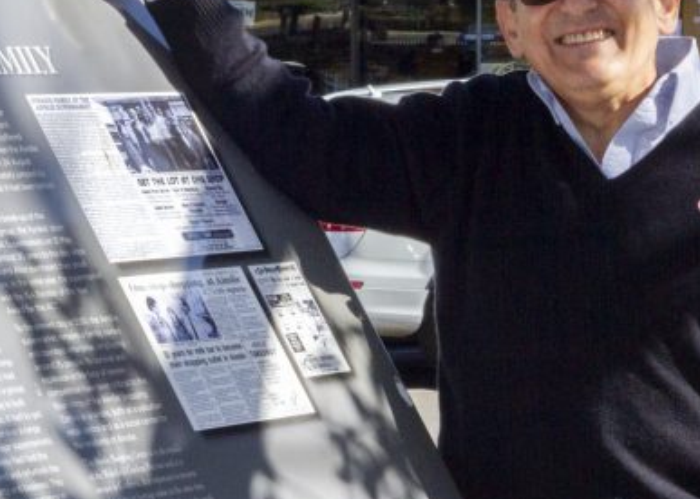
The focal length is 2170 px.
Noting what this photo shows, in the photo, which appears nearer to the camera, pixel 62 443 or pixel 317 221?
pixel 62 443

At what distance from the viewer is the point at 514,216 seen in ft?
10.2

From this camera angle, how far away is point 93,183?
2899mm

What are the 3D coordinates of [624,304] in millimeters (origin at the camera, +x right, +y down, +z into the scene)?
(381, 76, 3022)

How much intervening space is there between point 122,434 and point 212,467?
0.15 metres

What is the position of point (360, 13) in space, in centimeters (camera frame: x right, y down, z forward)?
(11, -236, 2164)

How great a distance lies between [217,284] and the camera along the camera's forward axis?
300 cm

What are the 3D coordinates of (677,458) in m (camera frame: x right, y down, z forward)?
(0.45, 0.29, 3.02)

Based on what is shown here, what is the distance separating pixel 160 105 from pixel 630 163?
675mm

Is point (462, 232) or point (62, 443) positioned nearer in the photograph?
point (62, 443)

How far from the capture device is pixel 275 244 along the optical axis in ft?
10.3

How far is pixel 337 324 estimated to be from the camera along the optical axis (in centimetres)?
315

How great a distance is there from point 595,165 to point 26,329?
889mm

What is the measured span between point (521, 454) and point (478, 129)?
19.2 inches

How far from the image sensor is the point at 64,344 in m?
2.73

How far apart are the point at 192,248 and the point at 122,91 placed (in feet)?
0.82

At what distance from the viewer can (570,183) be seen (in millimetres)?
3091

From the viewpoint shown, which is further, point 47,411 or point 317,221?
point 317,221

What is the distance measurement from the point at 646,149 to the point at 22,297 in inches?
37.1

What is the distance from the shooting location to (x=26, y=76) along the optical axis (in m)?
2.91

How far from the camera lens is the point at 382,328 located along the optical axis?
38.5 ft
